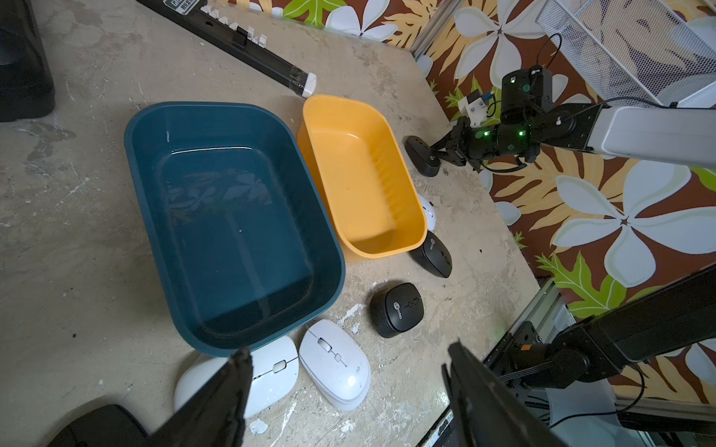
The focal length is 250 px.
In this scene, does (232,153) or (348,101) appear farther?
(348,101)

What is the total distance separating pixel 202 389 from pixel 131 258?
0.245m

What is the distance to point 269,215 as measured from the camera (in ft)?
1.068

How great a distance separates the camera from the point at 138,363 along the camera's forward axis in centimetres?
22.0

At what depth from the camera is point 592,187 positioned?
0.561m

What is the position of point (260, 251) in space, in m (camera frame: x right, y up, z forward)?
(-0.115, -0.037, 0.304)

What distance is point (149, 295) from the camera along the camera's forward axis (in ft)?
0.790

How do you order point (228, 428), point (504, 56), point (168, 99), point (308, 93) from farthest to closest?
point (504, 56), point (308, 93), point (168, 99), point (228, 428)

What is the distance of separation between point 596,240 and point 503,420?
2.373 ft

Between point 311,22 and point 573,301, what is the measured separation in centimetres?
90.3

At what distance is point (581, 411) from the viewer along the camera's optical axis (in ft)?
1.655

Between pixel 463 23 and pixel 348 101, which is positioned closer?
pixel 348 101

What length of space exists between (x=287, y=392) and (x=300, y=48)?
0.543 m

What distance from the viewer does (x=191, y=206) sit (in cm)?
28.5

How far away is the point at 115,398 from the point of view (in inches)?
8.11

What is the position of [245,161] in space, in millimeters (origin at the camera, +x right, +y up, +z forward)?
(-148, 72, 336)

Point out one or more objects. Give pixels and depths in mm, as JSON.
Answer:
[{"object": "yellow bin", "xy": [360, 174], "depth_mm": 438}, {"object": "white mouse", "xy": [335, 364], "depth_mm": 276}, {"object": "blue bin", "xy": [232, 232], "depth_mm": 297}]

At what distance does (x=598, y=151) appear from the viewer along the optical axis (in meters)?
0.332
